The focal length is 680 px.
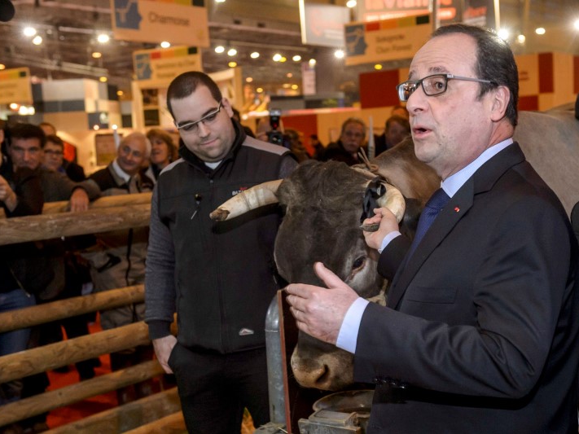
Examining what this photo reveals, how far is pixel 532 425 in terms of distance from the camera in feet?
5.53

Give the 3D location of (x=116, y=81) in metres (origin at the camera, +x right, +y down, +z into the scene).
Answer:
(-9.52, -7.50, 37.31)

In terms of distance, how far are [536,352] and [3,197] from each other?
12.6 feet

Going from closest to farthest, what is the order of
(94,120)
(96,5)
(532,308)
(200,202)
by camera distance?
(532,308)
(200,202)
(96,5)
(94,120)

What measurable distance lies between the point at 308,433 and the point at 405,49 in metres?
9.99

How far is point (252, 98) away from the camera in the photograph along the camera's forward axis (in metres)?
18.4

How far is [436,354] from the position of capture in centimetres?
156

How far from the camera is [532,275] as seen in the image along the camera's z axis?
5.16ft

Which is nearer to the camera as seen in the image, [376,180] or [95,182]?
[376,180]

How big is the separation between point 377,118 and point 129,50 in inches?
648

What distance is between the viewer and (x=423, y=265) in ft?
5.77

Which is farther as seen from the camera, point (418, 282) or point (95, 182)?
point (95, 182)

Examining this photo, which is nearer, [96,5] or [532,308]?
[532,308]

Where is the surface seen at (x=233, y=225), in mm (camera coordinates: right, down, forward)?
(-277, 44, 3329)

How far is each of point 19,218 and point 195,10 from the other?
6660 millimetres

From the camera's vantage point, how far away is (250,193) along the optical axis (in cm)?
321

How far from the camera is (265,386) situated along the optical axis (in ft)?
10.7

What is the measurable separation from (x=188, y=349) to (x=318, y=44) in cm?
1107

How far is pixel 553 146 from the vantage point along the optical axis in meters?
4.48

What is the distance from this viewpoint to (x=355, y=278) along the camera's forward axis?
307 centimetres

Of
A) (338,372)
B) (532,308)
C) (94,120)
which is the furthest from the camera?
(94,120)

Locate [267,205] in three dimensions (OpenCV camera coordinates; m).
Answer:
(-0.11, -0.06, 3.38)

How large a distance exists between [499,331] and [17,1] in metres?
18.2
